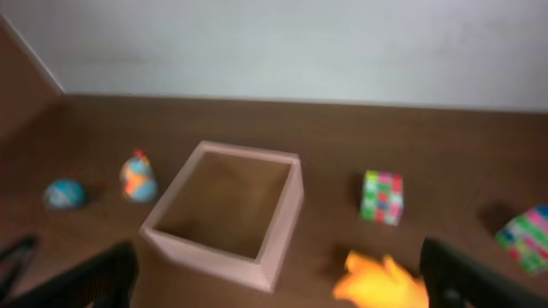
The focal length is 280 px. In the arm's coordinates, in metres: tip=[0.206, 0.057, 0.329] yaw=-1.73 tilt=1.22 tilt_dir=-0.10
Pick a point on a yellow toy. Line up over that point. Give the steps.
Yellow toy: at (378, 286)
Going straight down, the gripper lands: below the picture
Offset right in the picture ≈ 0.092 m
Offset up in the picture ≈ 0.084 m
Picture right, in the arm's axes = (cos(yaw), sin(yaw)) = (cos(-1.73), sin(-1.73)) = (-0.159, -0.987)
Picture up, in the arm's axes = (-sin(yaw), cos(yaw)) = (0.987, -0.159)
Move = offset right × picture right + offset up × picture up = 0.092 × (-0.159, -0.987) + 0.084 × (0.987, -0.159) = (0.068, -0.104) m
Target = tip + move = (0.206, 0.057) + (0.068, -0.104) = (0.274, -0.047) m
Length of the move = √(0.068² + (-0.104)²) = 0.124 m
Lined up before moving (within 0.02 m)? 0.124 ≥ 0.02, so no
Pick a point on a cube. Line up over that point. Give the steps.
Cube: at (383, 183)
Going straight down, the gripper lands: below the picture
Offset right in the picture ≈ 0.140 m
Offset up in the picture ≈ 0.243 m
Picture right, in the arm's axes = (cos(yaw), sin(yaw)) = (cos(-1.73), sin(-1.73)) = (-0.159, -0.987)
Picture up, in the arm's axes = (-sin(yaw), cos(yaw)) = (0.987, -0.159)
Move = offset right × picture right + offset up × picture up = 0.140 × (-0.159, -0.987) + 0.243 × (0.987, -0.159) = (0.218, -0.177) m
Target = tip + move = (0.206, 0.057) + (0.218, -0.177) = (0.424, -0.120) m
Length of the move = √(0.218² + (-0.177)²) = 0.281 m
Lined up before moving (within 0.02 m)? 0.281 ≥ 0.02, so no
